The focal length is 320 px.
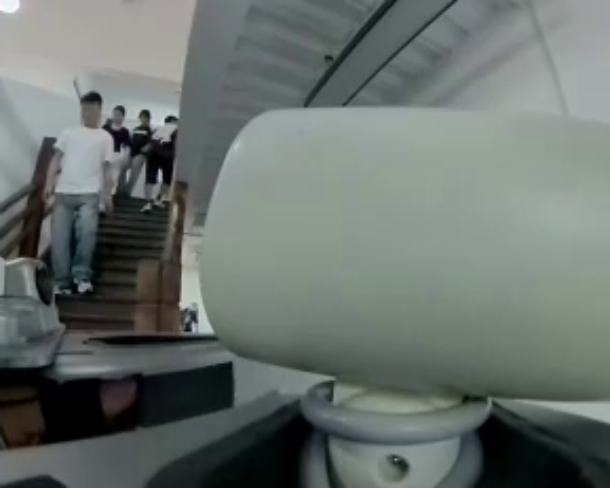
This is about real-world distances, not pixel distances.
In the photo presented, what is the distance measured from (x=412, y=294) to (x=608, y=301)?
0.122ft

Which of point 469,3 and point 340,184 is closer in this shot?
point 340,184

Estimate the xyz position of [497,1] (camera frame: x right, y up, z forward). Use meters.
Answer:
(0.860, 1.230, 1.142)

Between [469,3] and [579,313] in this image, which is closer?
[579,313]

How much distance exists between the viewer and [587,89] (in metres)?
0.796

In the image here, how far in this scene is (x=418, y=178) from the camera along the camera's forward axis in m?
0.056

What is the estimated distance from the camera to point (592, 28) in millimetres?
752

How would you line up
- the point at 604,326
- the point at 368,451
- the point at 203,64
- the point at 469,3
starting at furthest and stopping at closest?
the point at 203,64 > the point at 469,3 > the point at 368,451 > the point at 604,326

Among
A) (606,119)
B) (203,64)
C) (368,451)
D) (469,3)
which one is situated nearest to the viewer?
(368,451)

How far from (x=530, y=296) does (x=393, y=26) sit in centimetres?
140.1

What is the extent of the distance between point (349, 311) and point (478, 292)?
2.5 centimetres

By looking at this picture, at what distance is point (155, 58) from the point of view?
5.369 metres

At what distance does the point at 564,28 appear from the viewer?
86.5 centimetres

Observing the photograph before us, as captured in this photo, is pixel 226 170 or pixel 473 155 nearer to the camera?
pixel 473 155

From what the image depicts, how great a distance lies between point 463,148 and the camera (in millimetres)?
55

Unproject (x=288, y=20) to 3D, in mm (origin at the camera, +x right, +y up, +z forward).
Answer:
(-150, 1150, 1505)

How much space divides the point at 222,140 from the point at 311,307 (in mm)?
2969

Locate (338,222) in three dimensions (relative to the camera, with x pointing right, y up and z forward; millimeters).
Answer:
(6, 4, 61)

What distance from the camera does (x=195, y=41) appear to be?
1445 mm

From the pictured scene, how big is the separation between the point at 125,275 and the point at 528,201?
4179 mm

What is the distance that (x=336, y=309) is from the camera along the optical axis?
0.208 ft

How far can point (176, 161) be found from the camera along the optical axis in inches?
109.87

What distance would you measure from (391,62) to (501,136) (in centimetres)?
201.5
